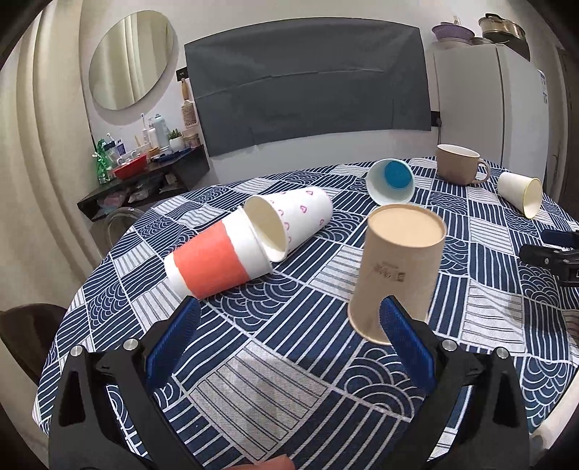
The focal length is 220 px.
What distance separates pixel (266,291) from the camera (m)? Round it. 0.21m
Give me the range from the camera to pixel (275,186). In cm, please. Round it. 45cm
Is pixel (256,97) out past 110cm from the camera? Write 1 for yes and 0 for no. 0
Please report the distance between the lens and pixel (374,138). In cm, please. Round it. 96cm
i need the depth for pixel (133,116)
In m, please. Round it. 0.80m
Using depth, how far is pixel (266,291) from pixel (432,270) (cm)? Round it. 15cm
